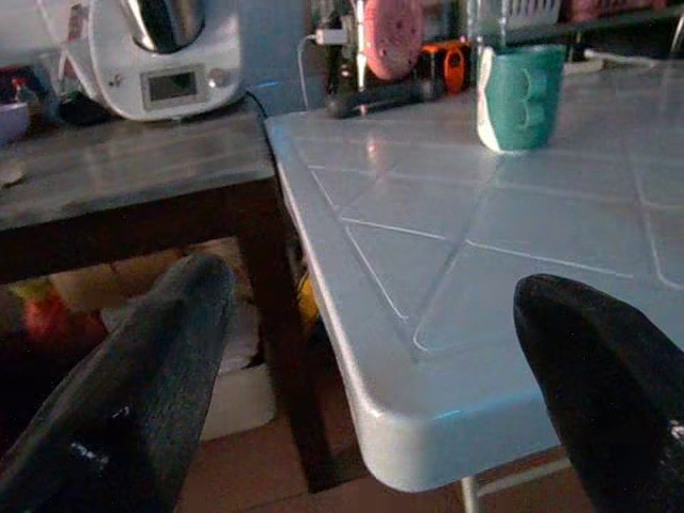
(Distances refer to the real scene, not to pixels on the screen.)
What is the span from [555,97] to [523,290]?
1.256ft

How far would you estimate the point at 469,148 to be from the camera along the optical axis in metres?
0.486

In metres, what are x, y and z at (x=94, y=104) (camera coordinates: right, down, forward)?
(-0.569, -0.344, 0.977)

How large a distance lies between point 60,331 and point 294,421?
725 mm

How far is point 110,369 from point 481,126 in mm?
465

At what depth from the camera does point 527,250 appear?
277mm

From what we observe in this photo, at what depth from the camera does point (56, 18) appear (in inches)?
38.67

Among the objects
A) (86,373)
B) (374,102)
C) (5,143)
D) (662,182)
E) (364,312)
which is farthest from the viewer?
(5,143)

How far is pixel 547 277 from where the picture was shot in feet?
0.328

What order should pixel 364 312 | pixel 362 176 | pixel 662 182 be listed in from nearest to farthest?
pixel 364 312
pixel 662 182
pixel 362 176

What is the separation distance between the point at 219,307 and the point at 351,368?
0.419 feet

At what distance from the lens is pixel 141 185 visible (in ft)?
1.709

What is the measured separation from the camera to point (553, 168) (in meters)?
0.400

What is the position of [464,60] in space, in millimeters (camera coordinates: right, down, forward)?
(210, -347, 767)

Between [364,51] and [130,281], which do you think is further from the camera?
[130,281]

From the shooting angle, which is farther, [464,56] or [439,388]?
[464,56]

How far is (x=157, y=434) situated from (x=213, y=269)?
38 millimetres

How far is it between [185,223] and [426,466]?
459 millimetres

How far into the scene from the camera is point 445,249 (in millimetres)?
292

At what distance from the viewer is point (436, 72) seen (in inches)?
30.34

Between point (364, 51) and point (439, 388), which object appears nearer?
point (439, 388)

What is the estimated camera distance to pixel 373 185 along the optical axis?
418 mm

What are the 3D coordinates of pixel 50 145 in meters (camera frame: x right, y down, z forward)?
(-0.553, -0.207, 0.809)
